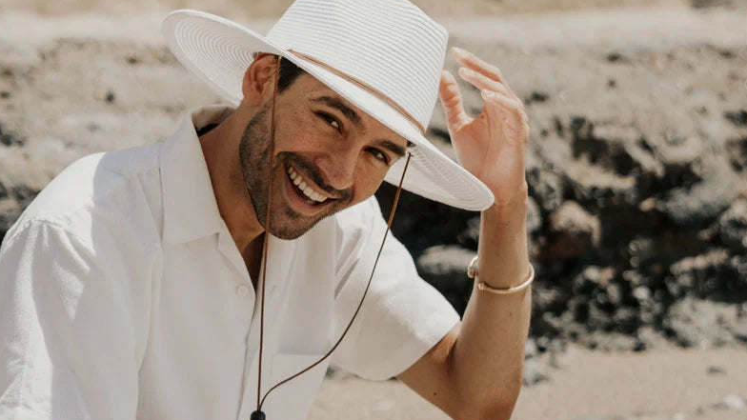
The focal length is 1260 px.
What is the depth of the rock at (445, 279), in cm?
510.2
